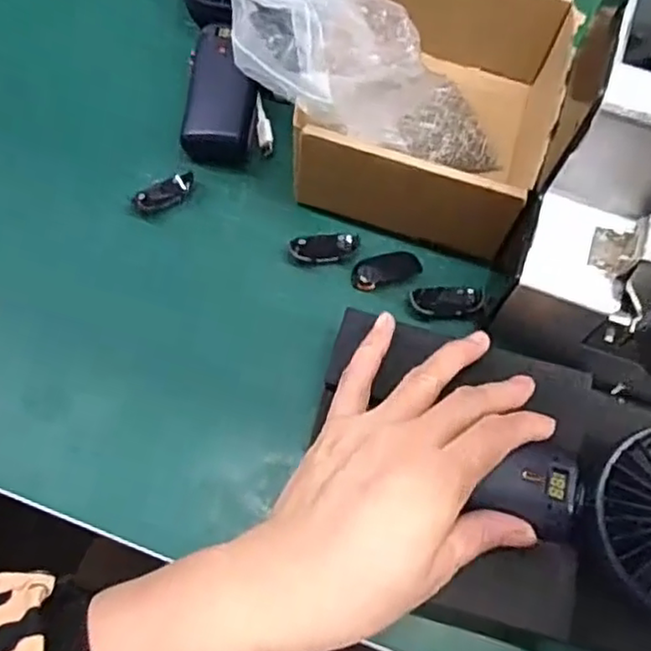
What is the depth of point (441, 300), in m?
0.390
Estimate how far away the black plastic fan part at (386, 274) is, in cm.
40.0
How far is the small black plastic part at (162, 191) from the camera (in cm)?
41.2
